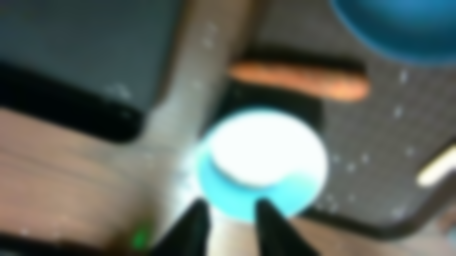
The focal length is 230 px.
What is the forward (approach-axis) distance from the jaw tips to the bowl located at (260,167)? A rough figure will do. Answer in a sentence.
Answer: Projected onto the approach axis, the distance from the fingertips to the bowl located at (260,167) comes to 142 millimetres.
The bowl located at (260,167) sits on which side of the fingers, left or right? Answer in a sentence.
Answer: Relative to the end effector, the bowl located at (260,167) falls on the right.
